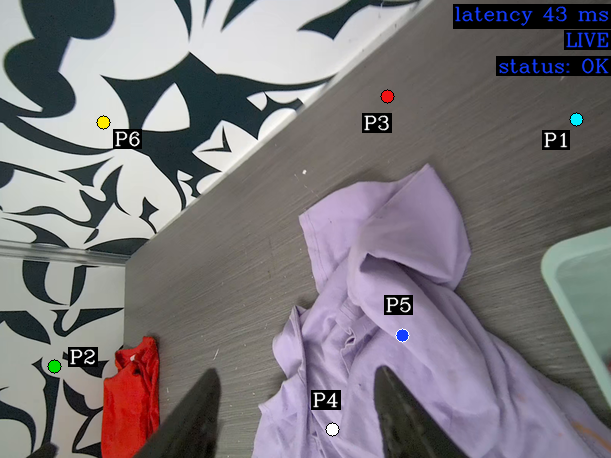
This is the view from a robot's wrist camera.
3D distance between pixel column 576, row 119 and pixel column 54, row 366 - 1.077 m
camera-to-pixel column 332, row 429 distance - 0.303 m
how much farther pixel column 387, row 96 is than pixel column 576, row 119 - 0.122 m
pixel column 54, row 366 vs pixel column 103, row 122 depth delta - 0.207 m
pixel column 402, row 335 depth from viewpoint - 0.231 m
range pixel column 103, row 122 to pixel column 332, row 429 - 0.567 m
